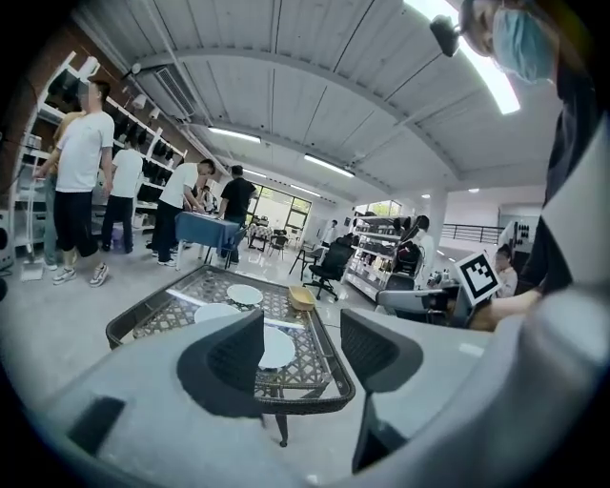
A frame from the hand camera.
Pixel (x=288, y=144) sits 2.912 metres from the camera.
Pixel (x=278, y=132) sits 2.705 metres from the camera.
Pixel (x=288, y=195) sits 4.942 metres from the camera.
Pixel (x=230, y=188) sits 2.198 metres from the camera.
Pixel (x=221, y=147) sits 3.859 metres from the camera.
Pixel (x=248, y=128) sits 2.657 metres from the camera.
